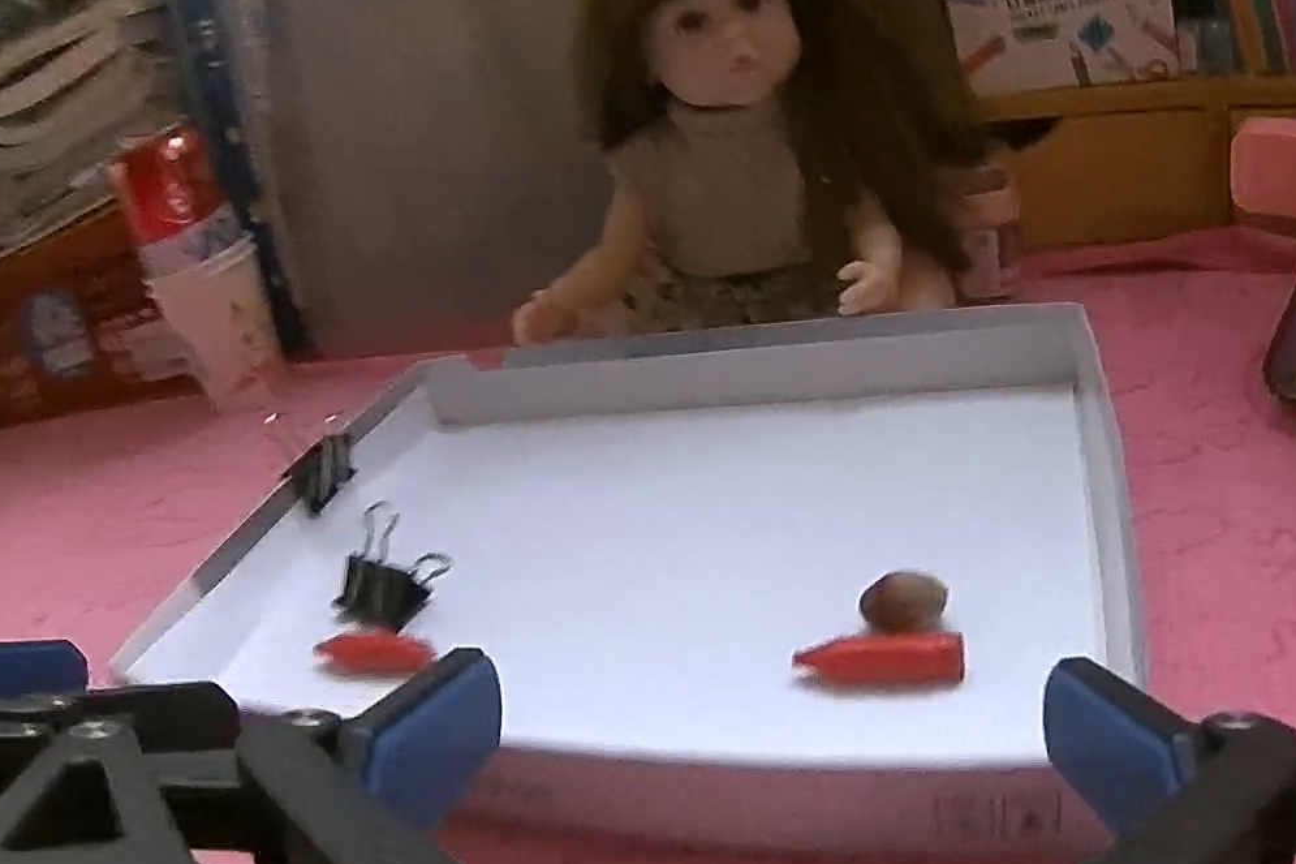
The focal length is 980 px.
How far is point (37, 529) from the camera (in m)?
0.442
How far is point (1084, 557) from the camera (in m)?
0.280
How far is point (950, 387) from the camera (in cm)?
38.1
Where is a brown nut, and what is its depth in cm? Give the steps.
Pixel: (904, 601)
Edge pixels: (859, 602), (946, 602)
Size in pixels = 946 − 859 = 87 px
True size ≈ 2.4 cm
Distance from the camera = focal length × true size ÷ size in pixels = 980 × 2.4 ÷ 87 = 27.0 cm
